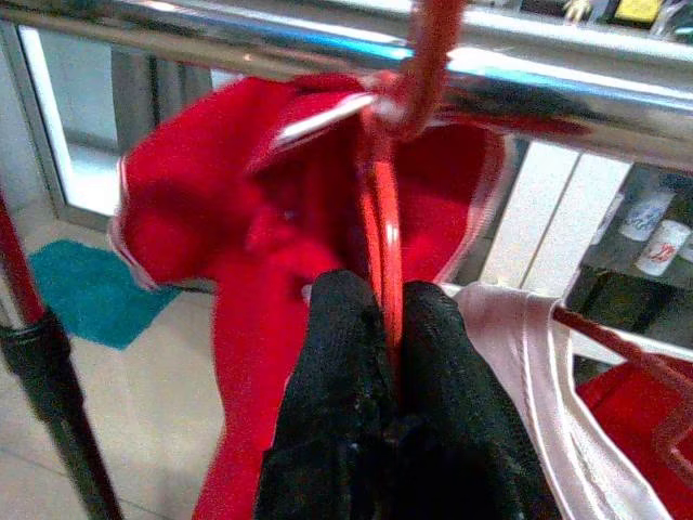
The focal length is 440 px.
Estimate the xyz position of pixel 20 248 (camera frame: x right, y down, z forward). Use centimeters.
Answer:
(-15.4, -0.3, 20.6)

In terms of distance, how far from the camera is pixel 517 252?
73.5cm

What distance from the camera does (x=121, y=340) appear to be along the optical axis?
1091 millimetres

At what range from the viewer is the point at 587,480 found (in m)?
0.205

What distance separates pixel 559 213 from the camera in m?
0.696

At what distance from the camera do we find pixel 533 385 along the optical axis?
8.83 inches

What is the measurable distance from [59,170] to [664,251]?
1.566 m

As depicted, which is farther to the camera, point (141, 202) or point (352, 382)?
point (141, 202)

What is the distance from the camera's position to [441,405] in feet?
0.207

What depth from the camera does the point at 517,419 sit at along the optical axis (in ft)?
0.204

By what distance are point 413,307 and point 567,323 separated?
7.04 inches

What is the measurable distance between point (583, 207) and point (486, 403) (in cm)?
72.5

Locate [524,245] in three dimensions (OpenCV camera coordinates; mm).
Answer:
(296, -16, 727)

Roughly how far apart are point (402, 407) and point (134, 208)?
0.186m

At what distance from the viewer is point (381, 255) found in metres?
0.084

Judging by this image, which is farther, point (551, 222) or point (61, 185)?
point (61, 185)

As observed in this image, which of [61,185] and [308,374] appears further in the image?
[61,185]
